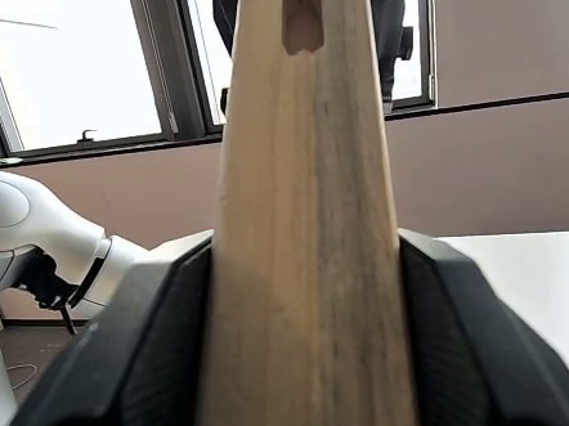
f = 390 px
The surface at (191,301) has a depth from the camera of 8.0 centimeters.
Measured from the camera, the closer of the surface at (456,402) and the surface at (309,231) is the surface at (456,402).
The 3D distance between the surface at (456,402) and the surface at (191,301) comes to 5.1 centimeters.
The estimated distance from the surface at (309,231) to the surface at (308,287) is 1.2 centimeters.
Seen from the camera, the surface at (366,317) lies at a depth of 7.8 centimeters.
